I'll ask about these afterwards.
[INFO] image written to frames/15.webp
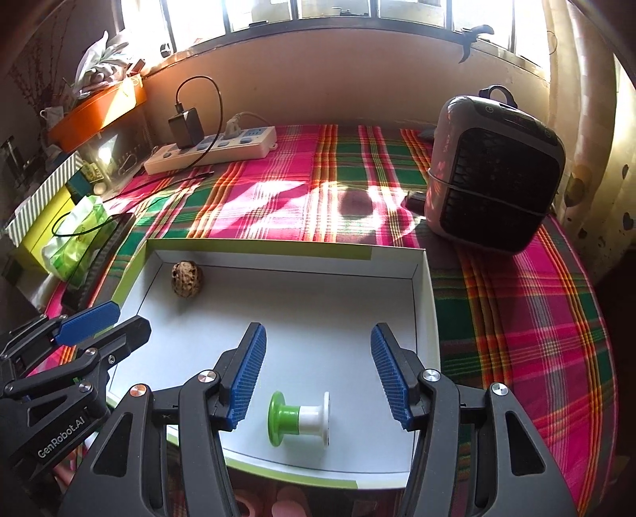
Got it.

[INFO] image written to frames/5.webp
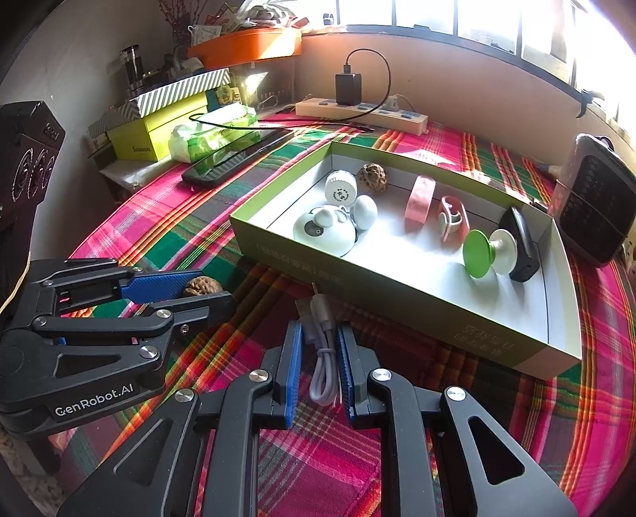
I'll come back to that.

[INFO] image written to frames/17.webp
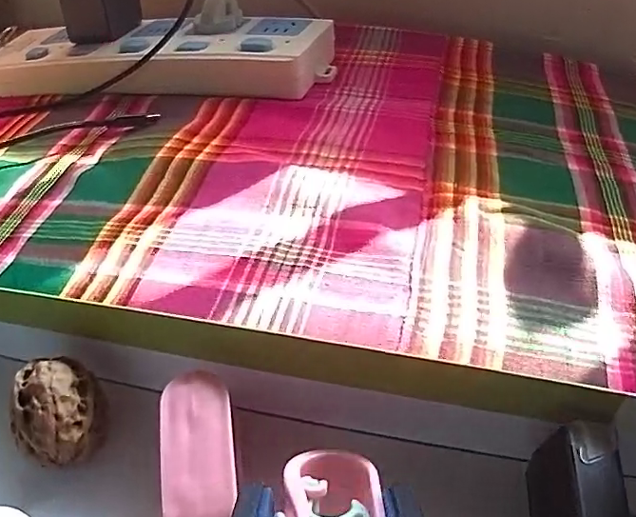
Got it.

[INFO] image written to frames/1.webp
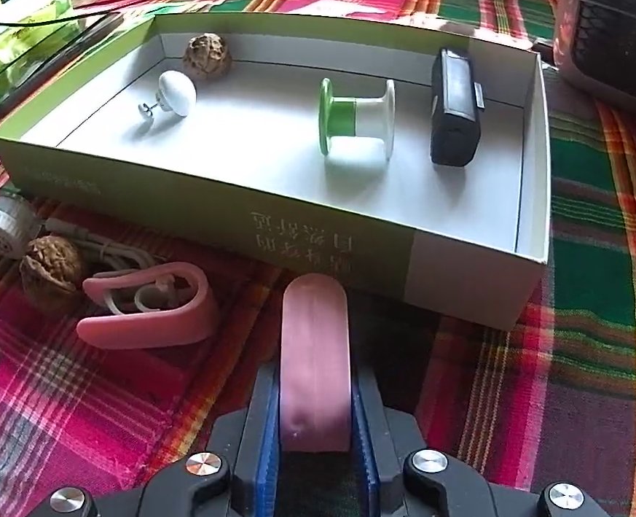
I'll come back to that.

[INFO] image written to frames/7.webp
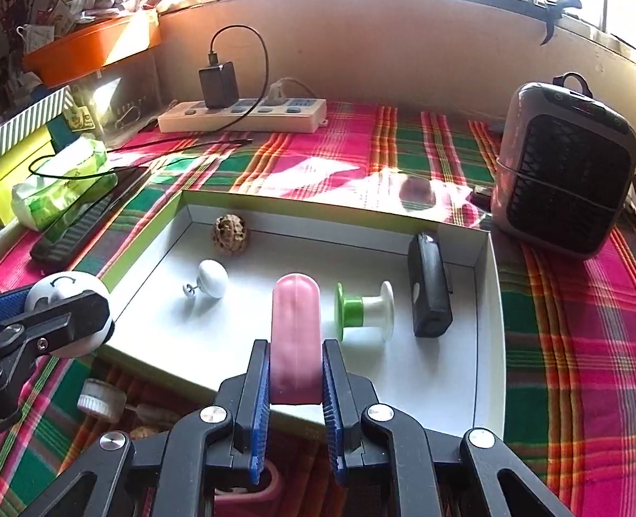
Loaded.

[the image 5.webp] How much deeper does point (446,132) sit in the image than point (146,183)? 7.5 centimeters.
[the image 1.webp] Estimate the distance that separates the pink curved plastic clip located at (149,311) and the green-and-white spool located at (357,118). 10.9 centimeters.
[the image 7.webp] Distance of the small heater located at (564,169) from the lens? 18.6 centimeters.
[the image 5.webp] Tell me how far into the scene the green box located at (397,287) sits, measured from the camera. 11.1 centimeters.
